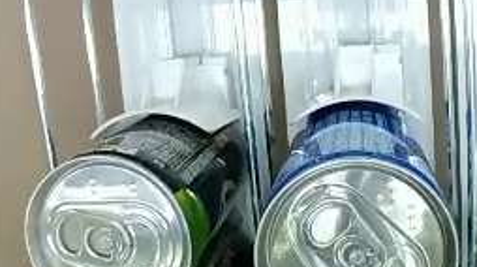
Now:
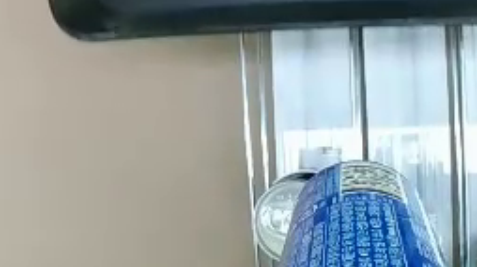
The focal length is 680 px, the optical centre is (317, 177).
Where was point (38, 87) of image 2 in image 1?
out of view
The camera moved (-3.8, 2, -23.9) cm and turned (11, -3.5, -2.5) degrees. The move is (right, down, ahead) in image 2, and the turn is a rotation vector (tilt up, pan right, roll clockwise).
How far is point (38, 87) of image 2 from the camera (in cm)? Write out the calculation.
Match in image 1: out of view, so can't triangulate
Estimated depth ≈ 57.1 cm
